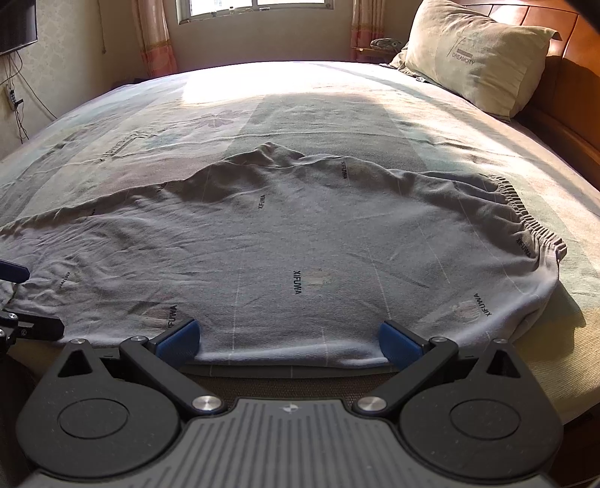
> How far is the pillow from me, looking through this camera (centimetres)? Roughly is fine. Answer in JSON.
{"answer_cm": 50}
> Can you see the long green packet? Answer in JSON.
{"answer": false}
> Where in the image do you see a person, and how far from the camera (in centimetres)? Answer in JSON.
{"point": null, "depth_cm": null}
